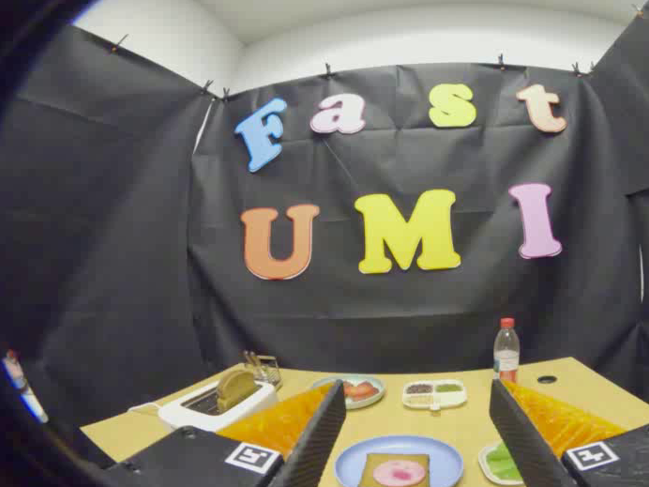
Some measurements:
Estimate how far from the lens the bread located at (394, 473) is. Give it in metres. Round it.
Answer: 0.32 m
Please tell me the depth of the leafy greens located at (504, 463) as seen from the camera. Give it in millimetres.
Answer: 291 mm
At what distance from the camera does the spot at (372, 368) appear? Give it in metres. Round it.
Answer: 0.97 m
